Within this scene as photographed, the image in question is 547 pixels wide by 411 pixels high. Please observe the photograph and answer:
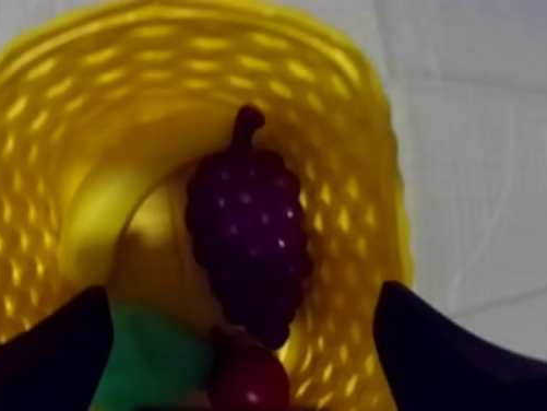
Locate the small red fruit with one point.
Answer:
(250,384)

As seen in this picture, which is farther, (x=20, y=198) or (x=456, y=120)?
(x=456, y=120)

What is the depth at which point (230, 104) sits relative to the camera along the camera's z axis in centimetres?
21.5

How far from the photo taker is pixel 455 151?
28.7 cm

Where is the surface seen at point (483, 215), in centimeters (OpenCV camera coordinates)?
(15.8, 0.8, 29.2)

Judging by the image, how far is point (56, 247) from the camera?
0.611 ft

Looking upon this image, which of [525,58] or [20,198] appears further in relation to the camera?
[525,58]

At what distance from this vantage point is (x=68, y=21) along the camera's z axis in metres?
0.14

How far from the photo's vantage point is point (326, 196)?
207 mm

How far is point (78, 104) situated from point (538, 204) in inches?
13.54

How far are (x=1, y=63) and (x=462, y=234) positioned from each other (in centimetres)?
29.6

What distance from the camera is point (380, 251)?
186mm

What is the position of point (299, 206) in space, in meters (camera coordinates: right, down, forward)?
(0.013, 0.000, 0.212)

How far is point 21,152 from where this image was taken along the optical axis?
16.1cm

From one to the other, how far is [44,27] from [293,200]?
0.14 meters

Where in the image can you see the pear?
[149,355]

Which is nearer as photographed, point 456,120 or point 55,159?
point 55,159

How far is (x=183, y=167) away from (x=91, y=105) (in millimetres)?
61

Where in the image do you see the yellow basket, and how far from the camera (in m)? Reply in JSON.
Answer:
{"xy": [46, 143], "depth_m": 0.176}

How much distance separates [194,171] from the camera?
0.23 metres
